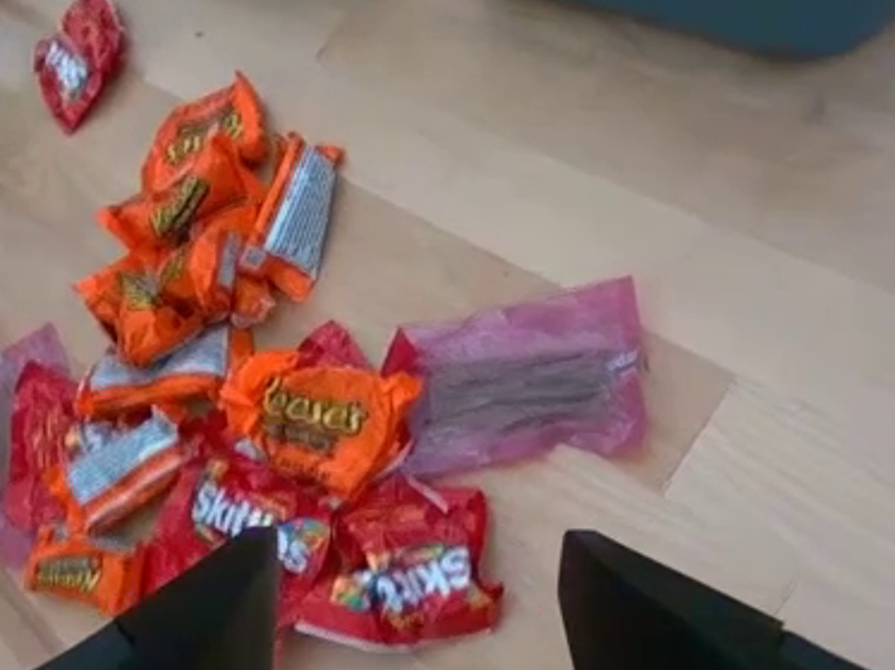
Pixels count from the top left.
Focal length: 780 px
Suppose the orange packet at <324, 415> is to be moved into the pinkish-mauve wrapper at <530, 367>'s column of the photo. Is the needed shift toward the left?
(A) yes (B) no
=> B
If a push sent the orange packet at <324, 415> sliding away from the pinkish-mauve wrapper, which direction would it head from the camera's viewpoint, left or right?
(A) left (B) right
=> A
